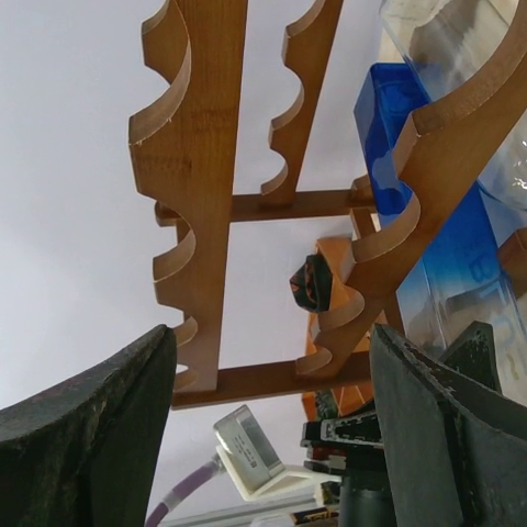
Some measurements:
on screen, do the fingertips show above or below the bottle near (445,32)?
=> below
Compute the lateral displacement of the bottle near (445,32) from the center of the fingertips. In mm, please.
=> right by 126 millimeters
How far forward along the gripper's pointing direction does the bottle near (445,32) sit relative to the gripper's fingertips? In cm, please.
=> 28.7 centimeters
